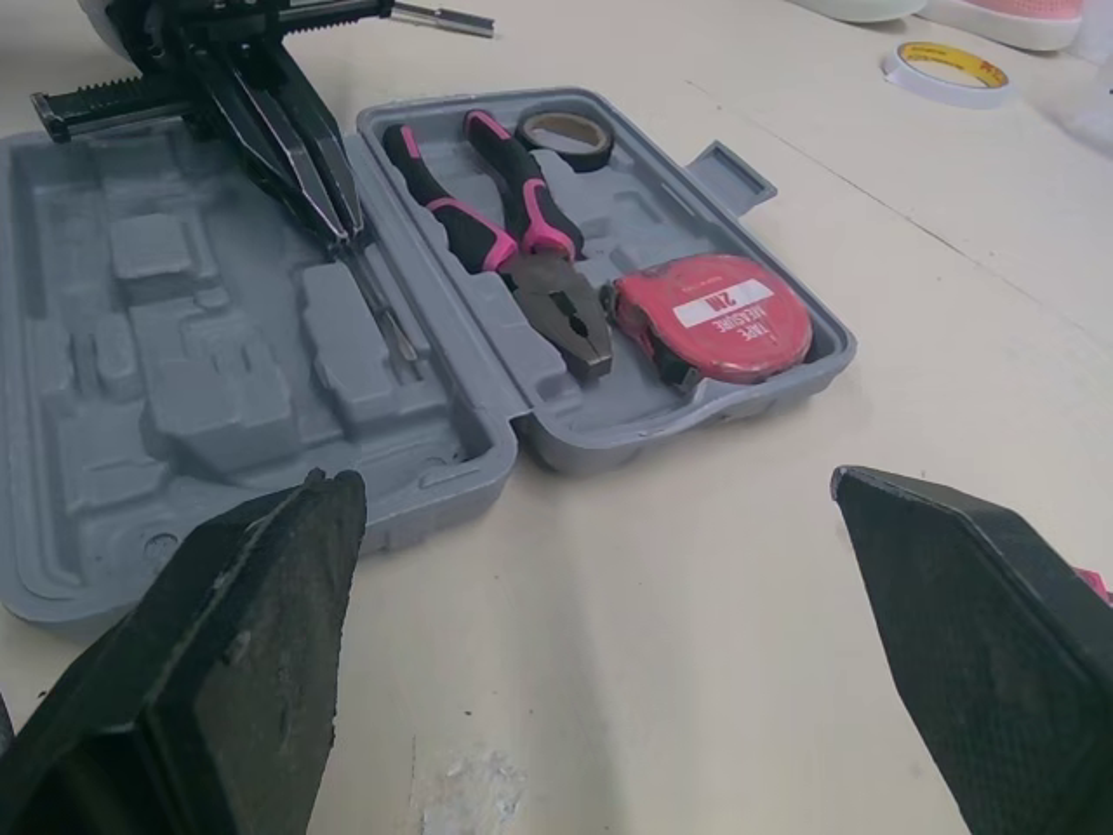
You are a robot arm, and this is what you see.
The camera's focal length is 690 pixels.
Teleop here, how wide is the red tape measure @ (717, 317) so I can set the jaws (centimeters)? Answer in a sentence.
In reality, the red tape measure @ (717, 317) is 6.8 centimeters wide.

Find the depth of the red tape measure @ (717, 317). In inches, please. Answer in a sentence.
The camera sees the red tape measure @ (717, 317) at a depth of 9.3 inches.

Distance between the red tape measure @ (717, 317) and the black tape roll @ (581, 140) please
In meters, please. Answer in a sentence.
The black tape roll @ (581, 140) lies at a distance from the red tape measure @ (717, 317) of about 0.140 meters.

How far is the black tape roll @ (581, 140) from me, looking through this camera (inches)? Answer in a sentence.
The distance from the camera to the black tape roll @ (581, 140) is 12.8 inches.

